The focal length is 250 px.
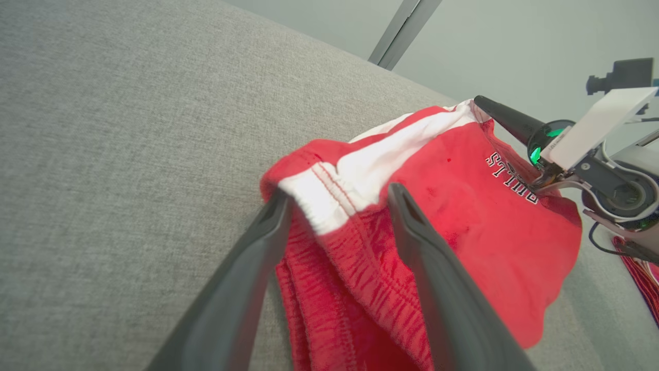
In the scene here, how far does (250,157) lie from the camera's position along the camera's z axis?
0.145m

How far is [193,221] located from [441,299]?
0.104 metres

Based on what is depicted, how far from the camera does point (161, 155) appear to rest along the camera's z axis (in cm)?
12.4

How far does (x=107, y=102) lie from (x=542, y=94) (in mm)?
971

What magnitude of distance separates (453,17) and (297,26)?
34.5 centimetres

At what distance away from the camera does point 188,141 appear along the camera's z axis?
13.4 centimetres

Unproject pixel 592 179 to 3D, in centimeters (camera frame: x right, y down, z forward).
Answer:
(20.5, 0.2, 18.6)

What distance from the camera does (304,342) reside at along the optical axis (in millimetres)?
103

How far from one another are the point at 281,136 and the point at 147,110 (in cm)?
7.5

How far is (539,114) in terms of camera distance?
30.54 inches

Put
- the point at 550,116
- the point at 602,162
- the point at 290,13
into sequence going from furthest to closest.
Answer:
the point at 550,116, the point at 290,13, the point at 602,162

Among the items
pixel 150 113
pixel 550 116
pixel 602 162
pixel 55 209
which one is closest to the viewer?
pixel 55 209

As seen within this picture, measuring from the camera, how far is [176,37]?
0.584 feet

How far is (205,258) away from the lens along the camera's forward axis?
4.25 inches

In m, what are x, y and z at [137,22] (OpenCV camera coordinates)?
(-0.136, -0.110, 0.171)

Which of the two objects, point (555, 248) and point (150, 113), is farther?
point (555, 248)

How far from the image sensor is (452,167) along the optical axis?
20.1 cm

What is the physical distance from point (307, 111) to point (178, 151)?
0.309 ft

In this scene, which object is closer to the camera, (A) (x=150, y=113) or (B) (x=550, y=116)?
(A) (x=150, y=113)

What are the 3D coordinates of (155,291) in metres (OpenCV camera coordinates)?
(-0.068, 0.044, 0.095)

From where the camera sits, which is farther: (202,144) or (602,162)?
(602,162)

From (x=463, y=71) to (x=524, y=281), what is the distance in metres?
0.653

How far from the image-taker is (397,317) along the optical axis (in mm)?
98
